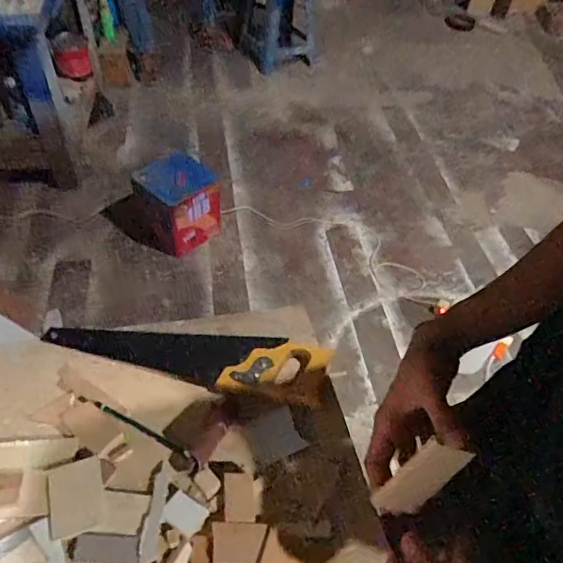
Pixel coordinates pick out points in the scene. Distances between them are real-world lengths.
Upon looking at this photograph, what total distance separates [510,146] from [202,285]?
1730 mm

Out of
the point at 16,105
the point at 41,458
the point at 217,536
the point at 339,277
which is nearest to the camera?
the point at 217,536

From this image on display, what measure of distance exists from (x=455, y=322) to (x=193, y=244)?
1.657m

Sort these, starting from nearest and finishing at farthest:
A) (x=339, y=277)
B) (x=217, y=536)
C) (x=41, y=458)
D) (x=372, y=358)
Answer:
(x=217, y=536) < (x=41, y=458) < (x=372, y=358) < (x=339, y=277)

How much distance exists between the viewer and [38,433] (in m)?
0.645

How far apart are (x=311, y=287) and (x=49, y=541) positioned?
1335 millimetres

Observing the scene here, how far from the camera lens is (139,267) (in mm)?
1851

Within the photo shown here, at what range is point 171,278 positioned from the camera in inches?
75.10

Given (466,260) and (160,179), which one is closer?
(160,179)

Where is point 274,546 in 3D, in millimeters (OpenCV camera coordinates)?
(-7, 291, 561)

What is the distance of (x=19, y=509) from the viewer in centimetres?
57.8

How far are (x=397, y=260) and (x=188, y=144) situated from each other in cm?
135.9

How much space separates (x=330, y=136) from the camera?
2639 mm

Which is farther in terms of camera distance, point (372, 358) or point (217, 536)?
point (372, 358)

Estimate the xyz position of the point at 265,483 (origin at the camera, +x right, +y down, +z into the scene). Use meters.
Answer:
(-0.019, 0.240, 0.610)

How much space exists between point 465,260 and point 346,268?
0.480 metres

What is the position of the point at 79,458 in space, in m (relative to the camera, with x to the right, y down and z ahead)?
(-0.244, 0.214, 0.627)

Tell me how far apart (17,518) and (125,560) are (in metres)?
0.133

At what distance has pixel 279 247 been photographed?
1912mm

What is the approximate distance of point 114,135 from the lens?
254.8 centimetres

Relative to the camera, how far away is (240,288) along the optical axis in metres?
1.758

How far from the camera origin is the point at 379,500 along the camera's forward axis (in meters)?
0.472

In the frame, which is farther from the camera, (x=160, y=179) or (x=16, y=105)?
(x=16, y=105)
